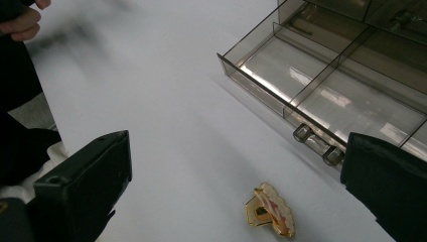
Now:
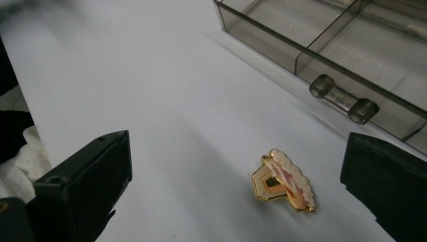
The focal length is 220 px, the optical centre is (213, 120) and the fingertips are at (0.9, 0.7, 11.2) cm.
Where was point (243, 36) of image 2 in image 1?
[241, 82]
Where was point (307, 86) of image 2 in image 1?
[293, 130]
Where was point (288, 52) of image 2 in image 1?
[277, 102]
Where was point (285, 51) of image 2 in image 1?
[275, 100]
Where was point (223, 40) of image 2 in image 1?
[225, 84]
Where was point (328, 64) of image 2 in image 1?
[306, 117]
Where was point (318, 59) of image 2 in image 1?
[298, 113]
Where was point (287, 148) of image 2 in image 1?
[275, 182]
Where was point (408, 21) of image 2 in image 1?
[376, 76]
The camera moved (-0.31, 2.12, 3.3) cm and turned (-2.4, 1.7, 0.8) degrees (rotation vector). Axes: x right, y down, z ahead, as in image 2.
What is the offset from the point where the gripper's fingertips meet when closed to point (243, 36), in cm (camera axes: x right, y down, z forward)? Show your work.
Match in image 1: (241, 82)
Lens distortion: small
Corrected for the turn = (241, 82) rotated by (2.4, -1.7, -0.8) degrees = (234, 72)
Parallax in y = 72 − 36 = 36 px
Pixels from centre = 72 − 120 = -48 px
Depth = (focal length × move down − pixels from centre × move ahead) / parallax = (220 × 2.12 − (-48) × 3.3) / 36 = (466.4 − (-158.4)) / 36 = 624.8 / 36 = 17.4 cm
Right of the camera = (x − centre x) × depth / focal length = (243 − 213) × 17.4 / 220 = 2.4 cm
Down from the camera = (y − centre y) × depth / focal length = (36 − 120) × 17.4 / 220 = -6.6 cm
From the fingertips = (right, down, depth) − fingertips = (2.4, -6.6, 17.4) − (0.9, 0.7, 11.2) = (1.5, -7.3, 6.2) cm
If I closed now, would that point be between the fingertips? no
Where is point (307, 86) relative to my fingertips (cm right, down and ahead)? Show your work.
Match in image 1: (293, 130)
Lens distortion: small
Corrected for the turn = (293, 130) rotated by (2.4, -1.7, -0.8) degrees = (286, 120)
Parallax in y = 120 − 86 = 34 px
Pixels from centre = 120 − 120 = 0 px
Depth = (focal length × move down − pixels from centre × move ahead) / parallax = (220 × 2.12 − 0 × 3.3) / 34 = (466.4 − 0) / 34 = 466.4 / 34 = 13.7 cm
Right of the camera = (x − centre x) × depth / focal length = (307 − 213) × 13.7 / 220 = 5.9 cm
Down from the camera = (y − centre y) × depth / focal length = (86 − 120) × 13.7 / 220 = -2.1 cm
From the fingertips = (right, down, depth) − fingertips = (5.9, -2.1, 13.7) − (0.9, 0.7, 11.2) = (5.0, -2.8, 2.5) cm
If I closed now, would that point be between the fingertips? no
